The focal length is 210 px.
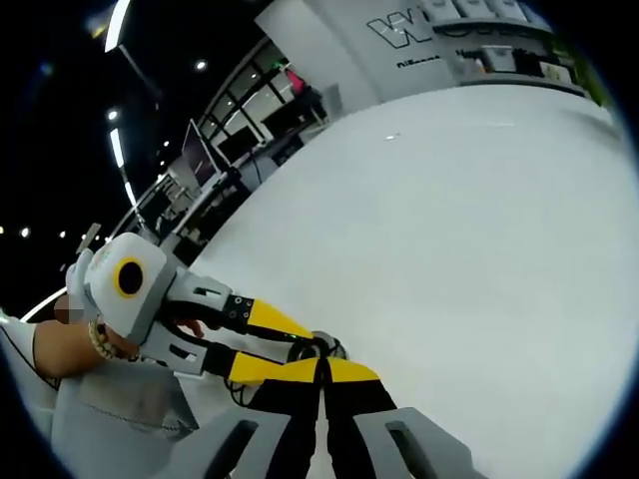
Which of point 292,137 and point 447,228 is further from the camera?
point 292,137

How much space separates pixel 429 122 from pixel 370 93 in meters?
1.612

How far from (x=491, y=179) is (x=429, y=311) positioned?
0.178m

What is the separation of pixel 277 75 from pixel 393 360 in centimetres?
385.7

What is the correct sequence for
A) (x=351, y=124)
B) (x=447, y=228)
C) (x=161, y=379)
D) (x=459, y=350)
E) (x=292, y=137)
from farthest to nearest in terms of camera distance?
(x=292, y=137), (x=351, y=124), (x=161, y=379), (x=447, y=228), (x=459, y=350)

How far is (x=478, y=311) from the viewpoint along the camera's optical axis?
0.358 ft

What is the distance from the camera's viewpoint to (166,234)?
2.922 meters

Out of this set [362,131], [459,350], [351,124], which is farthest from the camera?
[351,124]

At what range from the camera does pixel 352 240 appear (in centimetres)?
22.8

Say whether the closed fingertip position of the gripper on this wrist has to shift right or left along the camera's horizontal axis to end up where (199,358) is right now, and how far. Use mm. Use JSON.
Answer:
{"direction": "left", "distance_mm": 88}

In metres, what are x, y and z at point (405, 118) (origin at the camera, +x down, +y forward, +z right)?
(-0.372, 0.467, 0.232)

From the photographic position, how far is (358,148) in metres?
0.447

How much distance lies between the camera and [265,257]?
0.306 metres

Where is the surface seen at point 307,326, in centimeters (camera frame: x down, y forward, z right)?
(6.6, 18.0, -1.4)

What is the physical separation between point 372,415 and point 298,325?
9.5 centimetres

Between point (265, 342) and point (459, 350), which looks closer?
point (459, 350)

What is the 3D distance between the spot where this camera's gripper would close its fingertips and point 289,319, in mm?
34

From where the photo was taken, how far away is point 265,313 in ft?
0.459

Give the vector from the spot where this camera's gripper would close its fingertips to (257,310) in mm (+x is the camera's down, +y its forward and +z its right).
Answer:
(-20, 15, -50)

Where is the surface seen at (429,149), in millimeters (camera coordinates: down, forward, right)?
(-169, 284, 176)

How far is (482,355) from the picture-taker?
89 mm

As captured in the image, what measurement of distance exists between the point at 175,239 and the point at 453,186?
387.4 centimetres

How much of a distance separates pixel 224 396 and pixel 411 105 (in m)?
0.876

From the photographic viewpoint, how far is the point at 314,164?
524 mm

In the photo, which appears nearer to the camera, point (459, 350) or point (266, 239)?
point (459, 350)

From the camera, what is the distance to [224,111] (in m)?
3.348

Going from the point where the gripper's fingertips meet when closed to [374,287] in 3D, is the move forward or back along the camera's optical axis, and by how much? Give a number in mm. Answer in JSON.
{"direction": "forward", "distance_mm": 46}
